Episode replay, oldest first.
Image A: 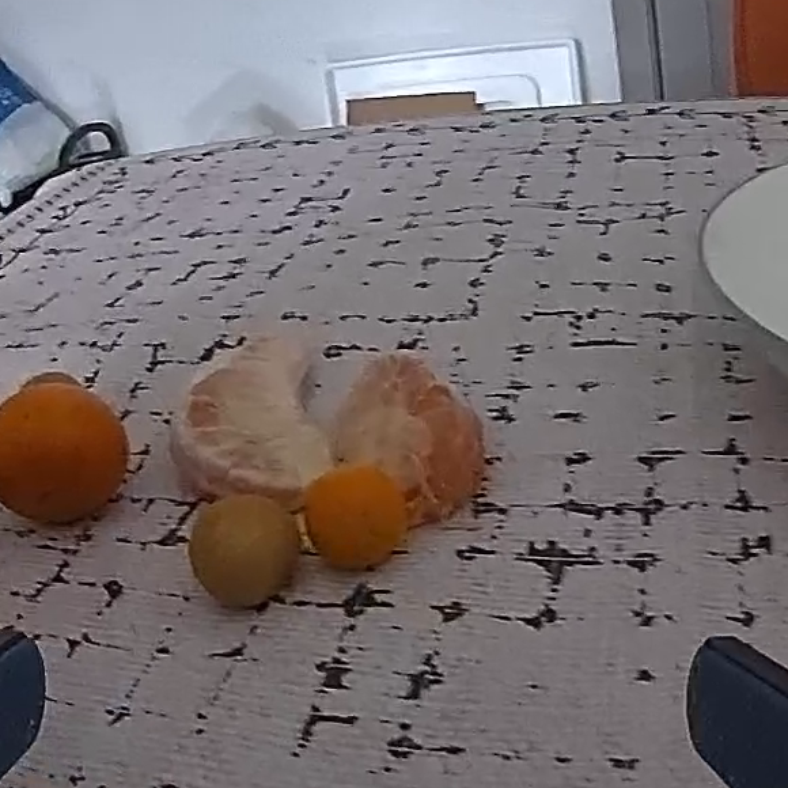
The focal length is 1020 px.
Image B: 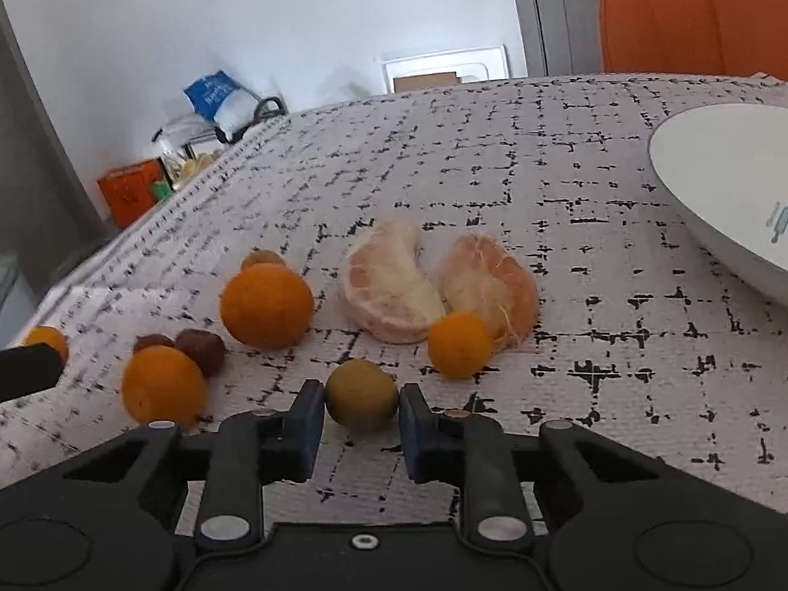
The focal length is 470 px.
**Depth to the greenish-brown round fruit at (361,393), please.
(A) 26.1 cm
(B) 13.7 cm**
B

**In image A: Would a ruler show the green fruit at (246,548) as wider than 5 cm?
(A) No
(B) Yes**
A

